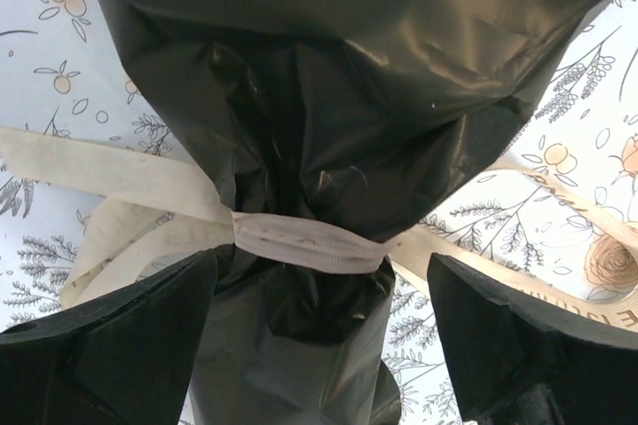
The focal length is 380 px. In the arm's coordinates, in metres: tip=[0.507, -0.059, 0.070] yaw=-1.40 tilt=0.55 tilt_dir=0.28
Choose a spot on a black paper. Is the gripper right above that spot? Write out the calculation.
Black paper: at (342, 105)
Spot straight below the gripper: (320, 264)
Gap right in the picture ≈ 0.007 m
Gap up in the picture ≈ 0.061 m
Picture right, in the arm's axes = (cos(yaw), sin(yaw)) = (cos(-1.40), sin(-1.40)) = (0.170, -0.985)
Picture up, in the arm's axes = (-sin(yaw), cos(yaw)) = (0.985, 0.170)
Move = gap right · picture right + gap up · picture up = 0.007 · (0.170, -0.985) + 0.061 · (0.985, 0.170) = (0.061, 0.003) m
New position = tip + move = (0.507, -0.059) + (0.061, 0.003) = (0.568, -0.056) m
Distance to move = √(0.061² + 0.003²) = 0.061 m
Lined up (within 0.02 m)? 0.061 ≥ 0.02, so no
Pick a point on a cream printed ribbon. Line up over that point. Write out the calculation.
Cream printed ribbon: at (148, 184)
Spot straight below the gripper: (320, 264)
Gap right in the picture ≈ -0.092 m
Gap up in the picture ≈ 0.018 m
Picture right, in the arm's axes = (cos(yaw), sin(yaw)) = (cos(-1.40), sin(-1.40)) = (0.170, -0.985)
Picture up, in the arm's axes = (-sin(yaw), cos(yaw)) = (0.985, 0.170)
Move = gap right · picture right + gap up · picture up = -0.092 · (0.170, -0.985) + 0.018 · (0.985, 0.170) = (0.002, 0.094) m
New position = tip + move = (0.507, -0.059) + (0.002, 0.094) = (0.509, 0.035) m
Distance to move = √(0.002² + 0.094²) = 0.094 m
Already lined up (within 0.02 m)? 0.094 ≥ 0.02, so no
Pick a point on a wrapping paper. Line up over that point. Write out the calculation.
Wrapping paper: at (38, 79)
Spot straight below the gripper: (320, 264)
Gap right in the picture ≈ -0.141 m
Gap up in the picture ≈ 0.069 m
Picture right, in the arm's axes = (cos(yaw), sin(yaw)) = (cos(-1.40), sin(-1.40)) = (0.170, -0.985)
Picture up, in the arm's axes = (-sin(yaw), cos(yaw)) = (0.985, 0.170)
Move = gap right · picture right + gap up · picture up = -0.141 · (0.170, -0.985) + 0.069 · (0.985, 0.170) = (0.044, 0.151) m
New position = tip + move = (0.507, -0.059) + (0.044, 0.151) = (0.551, 0.092) m
Distance to move = √(0.044² + 0.151²) = 0.157 m
Already lined up (within 0.02 m)? 0.157 ≥ 0.02, so no
